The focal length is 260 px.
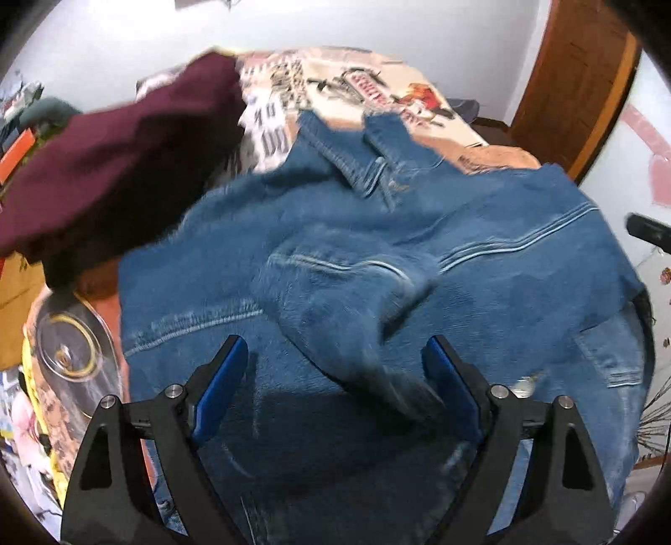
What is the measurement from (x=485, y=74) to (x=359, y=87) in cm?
160.8

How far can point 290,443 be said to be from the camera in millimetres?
106

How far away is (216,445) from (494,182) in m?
0.351

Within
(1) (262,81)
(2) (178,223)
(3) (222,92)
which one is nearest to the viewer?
(3) (222,92)

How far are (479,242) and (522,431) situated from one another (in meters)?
0.150

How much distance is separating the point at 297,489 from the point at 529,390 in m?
0.136

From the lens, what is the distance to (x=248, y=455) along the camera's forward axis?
102 millimetres

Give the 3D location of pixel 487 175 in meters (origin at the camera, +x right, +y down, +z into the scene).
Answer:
(0.189, -0.119, 0.265)

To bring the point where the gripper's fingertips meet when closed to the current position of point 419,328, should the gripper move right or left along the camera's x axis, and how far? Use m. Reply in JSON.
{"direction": "right", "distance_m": 0.047}

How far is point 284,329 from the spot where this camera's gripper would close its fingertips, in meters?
0.030

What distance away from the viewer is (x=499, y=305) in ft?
0.452

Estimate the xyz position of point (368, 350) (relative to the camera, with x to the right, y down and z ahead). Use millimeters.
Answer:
(14, 35, 110)

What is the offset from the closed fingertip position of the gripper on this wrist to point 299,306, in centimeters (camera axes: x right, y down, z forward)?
(-1.9, -1.6, 0.8)

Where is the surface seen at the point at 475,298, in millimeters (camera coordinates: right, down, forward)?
(85, 17, 141)

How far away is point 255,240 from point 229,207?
45 millimetres

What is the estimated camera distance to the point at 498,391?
0.215ft

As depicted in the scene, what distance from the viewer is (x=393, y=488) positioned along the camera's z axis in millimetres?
87

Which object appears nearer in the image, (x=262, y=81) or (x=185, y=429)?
(x=185, y=429)

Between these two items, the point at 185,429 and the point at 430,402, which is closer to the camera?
the point at 185,429

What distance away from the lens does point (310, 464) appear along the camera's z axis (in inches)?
3.88

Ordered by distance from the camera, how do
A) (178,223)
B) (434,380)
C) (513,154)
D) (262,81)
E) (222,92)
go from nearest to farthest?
(434,380), (222,92), (178,223), (513,154), (262,81)

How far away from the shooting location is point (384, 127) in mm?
245

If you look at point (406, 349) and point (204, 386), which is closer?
point (204, 386)

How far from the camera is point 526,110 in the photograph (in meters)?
1.301

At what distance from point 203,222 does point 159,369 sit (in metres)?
0.122

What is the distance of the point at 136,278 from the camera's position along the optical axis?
0.528 feet

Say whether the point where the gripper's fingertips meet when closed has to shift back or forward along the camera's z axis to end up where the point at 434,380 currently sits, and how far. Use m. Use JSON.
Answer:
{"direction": "back", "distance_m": 0.037}
